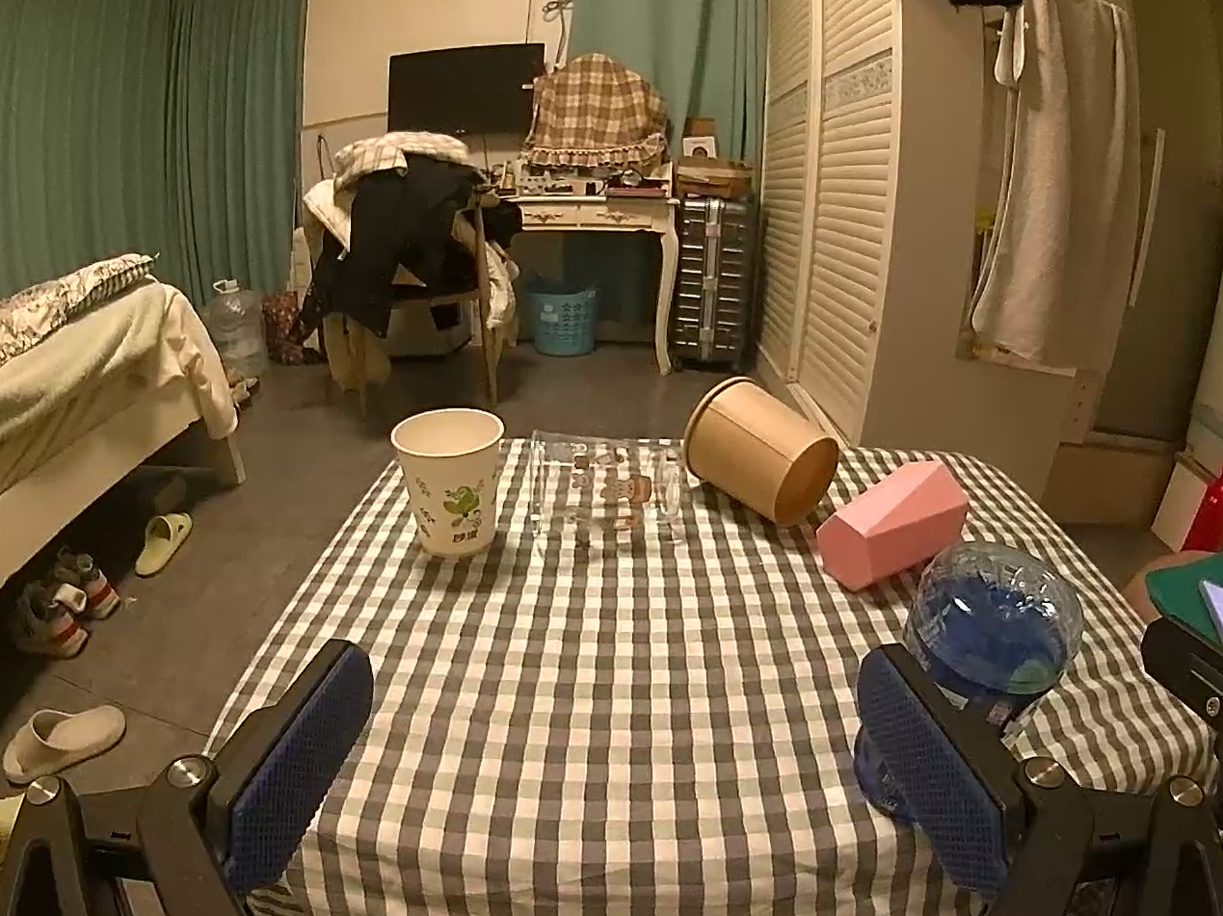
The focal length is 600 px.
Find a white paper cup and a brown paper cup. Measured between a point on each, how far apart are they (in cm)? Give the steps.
White paper cup: at (462, 503), depth ≈ 35.2 cm
Brown paper cup: at (751, 447), depth ≈ 39.2 cm
Gap across the image ≈ 18.8 cm
Depth gap = 39.2 - 35.2 = 4.0 cm
Distance = √(gap across the image² + depth gap²) = √(18.8² + 4.0²) = 19.2 cm
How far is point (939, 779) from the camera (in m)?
0.074
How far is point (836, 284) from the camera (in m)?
1.526
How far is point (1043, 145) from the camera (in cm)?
85.7
